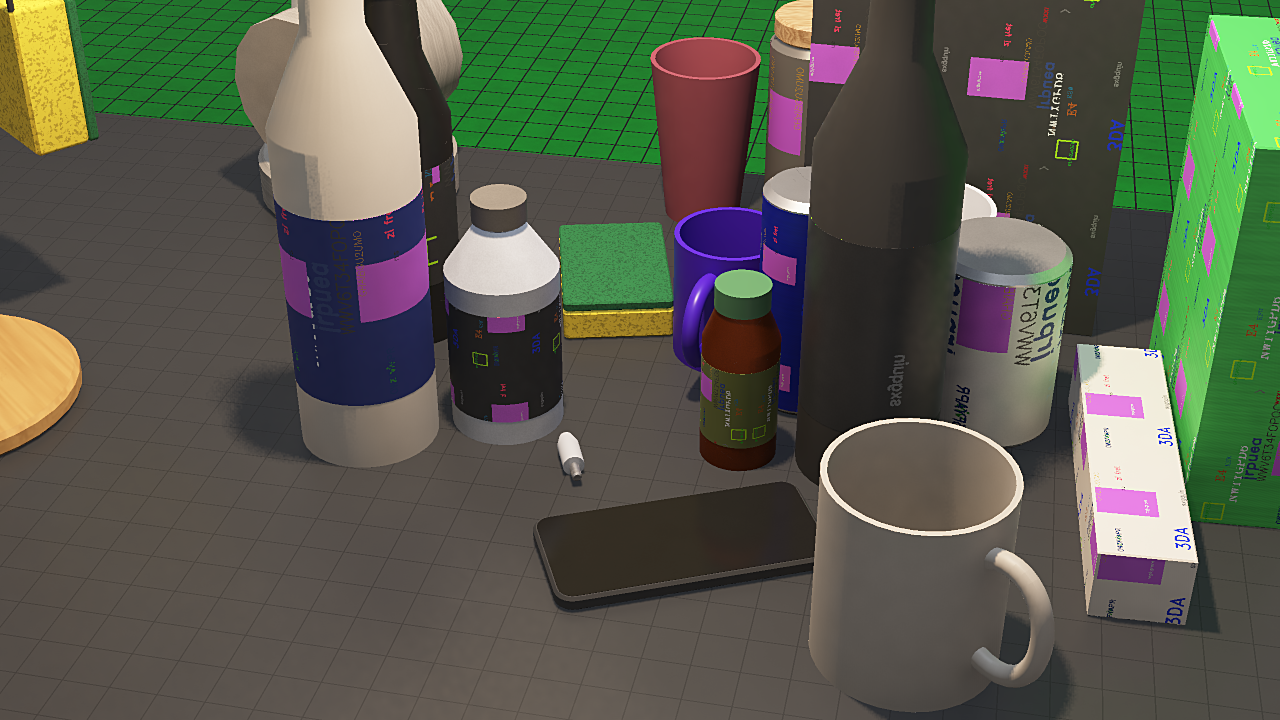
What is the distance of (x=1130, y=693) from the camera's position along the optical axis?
0.803 metres

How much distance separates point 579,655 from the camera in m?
0.825

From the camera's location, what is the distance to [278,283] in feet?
3.693

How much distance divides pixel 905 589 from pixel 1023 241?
262 mm

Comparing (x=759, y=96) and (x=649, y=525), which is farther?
(x=759, y=96)

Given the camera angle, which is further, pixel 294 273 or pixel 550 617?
pixel 294 273

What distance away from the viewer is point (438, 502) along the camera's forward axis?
3.040 ft

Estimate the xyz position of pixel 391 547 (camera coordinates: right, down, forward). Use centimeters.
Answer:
(-12.6, 9.5, 89.4)

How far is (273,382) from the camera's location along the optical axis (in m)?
1.026

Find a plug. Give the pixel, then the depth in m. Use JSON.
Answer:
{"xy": [570, 455], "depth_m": 0.943}

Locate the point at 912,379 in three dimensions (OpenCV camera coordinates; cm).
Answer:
(13.8, 1.0, 89.3)

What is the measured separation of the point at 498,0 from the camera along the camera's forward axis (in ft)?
11.833

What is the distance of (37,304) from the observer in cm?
110.3

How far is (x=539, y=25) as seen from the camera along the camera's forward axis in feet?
11.445

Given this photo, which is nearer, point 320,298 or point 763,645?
point 763,645

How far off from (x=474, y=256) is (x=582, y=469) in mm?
128

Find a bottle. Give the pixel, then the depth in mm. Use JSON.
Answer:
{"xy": [503, 324], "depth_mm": 931}

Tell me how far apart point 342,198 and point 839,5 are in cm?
31.5

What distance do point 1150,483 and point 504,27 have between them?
2.751 m
